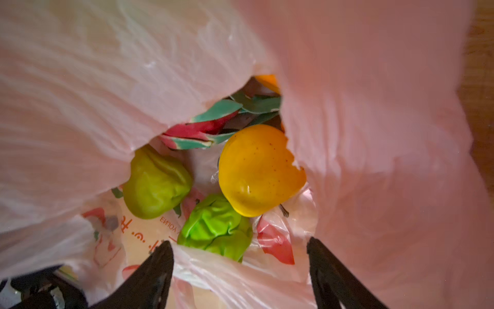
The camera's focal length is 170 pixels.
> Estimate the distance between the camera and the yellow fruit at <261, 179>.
0.127 m.
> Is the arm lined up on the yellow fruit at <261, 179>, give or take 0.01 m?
No.
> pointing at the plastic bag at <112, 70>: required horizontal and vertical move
0.044 m to the left / 0.084 m up.
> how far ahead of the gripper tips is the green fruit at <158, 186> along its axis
0.082 m.
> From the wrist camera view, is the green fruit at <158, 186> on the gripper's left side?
Yes.
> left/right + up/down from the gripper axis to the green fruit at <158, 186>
0.083 m to the left / 0.023 m down.
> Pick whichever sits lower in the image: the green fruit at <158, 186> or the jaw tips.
The jaw tips.
